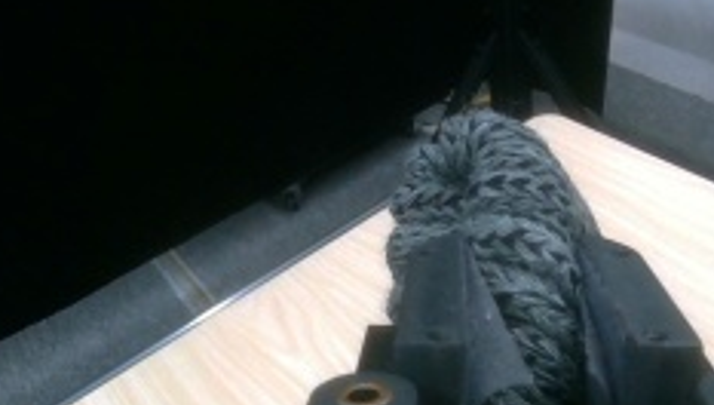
1. Based on this photo, what's the distance between pixel (176, 320) and pixel (216, 204)? Answer in metres. Roughly is fine.
0.3
2. Next, the distance between pixel (516, 23) and pixel (626, 59). Answer in metres. Roughly is fine.
0.8
3. which of pixel (127, 81) and pixel (176, 320) does the camera see from farther away
pixel (176, 320)
4. Estimate how far pixel (323, 369) lies from pixel (127, 81) in the physical scene. Answer in metres. Roughly is fine.
0.8
